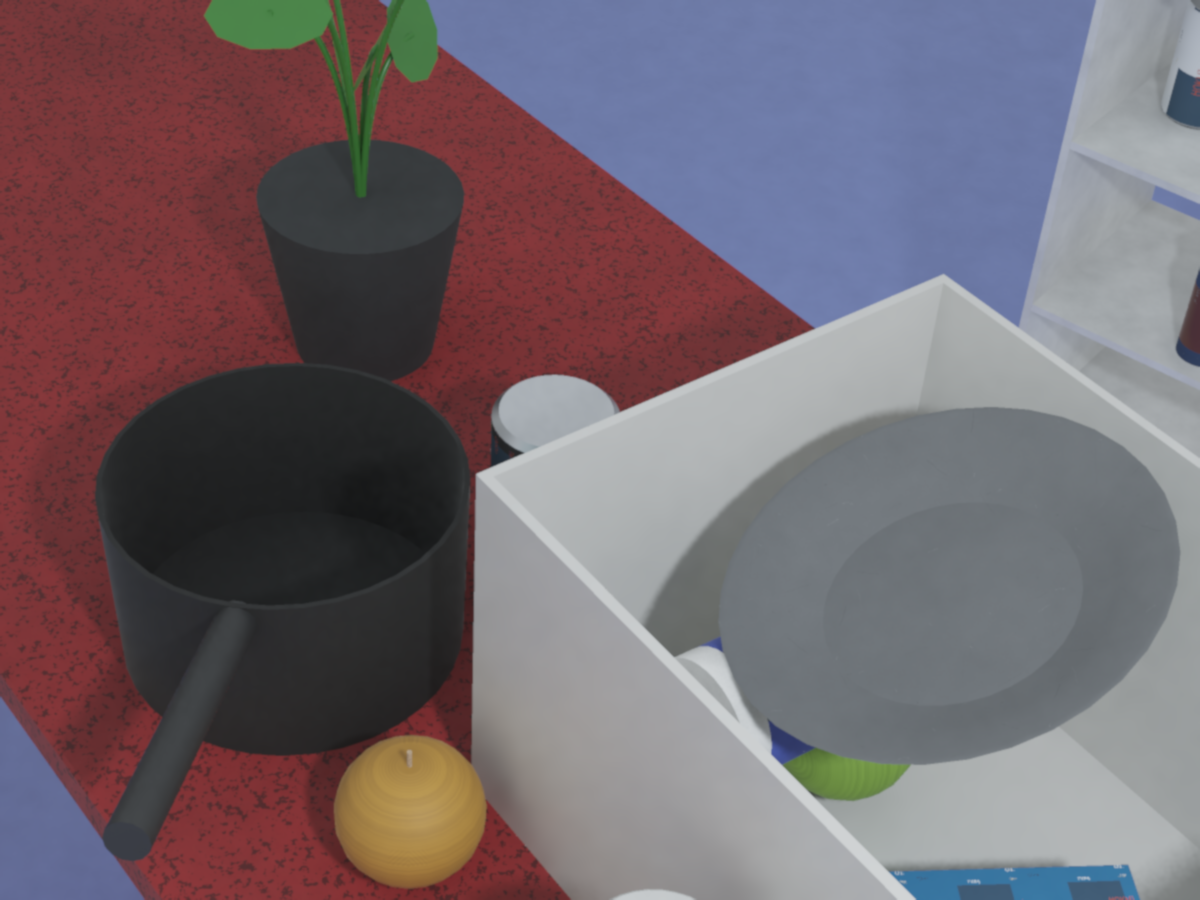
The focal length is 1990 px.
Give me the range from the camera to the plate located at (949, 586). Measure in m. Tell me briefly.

0.942 m.

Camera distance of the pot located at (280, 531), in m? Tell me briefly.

Roughly 1.204 m.

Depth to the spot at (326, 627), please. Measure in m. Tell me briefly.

Somewhere near 1.016 m.

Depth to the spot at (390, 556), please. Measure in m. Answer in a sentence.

I'd say 1.193 m.

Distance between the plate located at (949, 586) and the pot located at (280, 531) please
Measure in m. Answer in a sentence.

That's roughly 0.444 m.

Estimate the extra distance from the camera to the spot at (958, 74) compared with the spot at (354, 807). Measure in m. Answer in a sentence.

The gap is 2.471 m.

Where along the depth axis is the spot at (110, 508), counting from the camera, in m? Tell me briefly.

Looks like 1.089 m.

